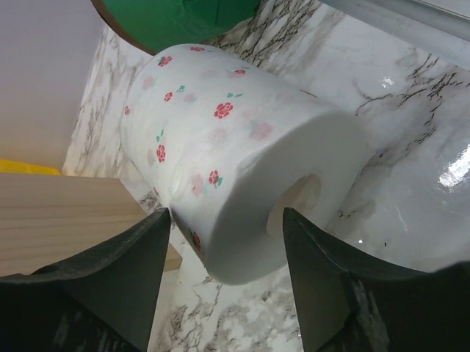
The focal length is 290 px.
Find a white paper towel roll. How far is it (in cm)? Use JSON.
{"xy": [221, 135], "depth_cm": 12.1}
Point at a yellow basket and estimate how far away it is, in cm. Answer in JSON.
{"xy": [10, 166], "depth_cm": 59.3}
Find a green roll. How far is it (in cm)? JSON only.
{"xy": [152, 25], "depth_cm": 23.2}
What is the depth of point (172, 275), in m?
0.320
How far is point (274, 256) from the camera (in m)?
0.168
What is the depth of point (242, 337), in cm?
24.1
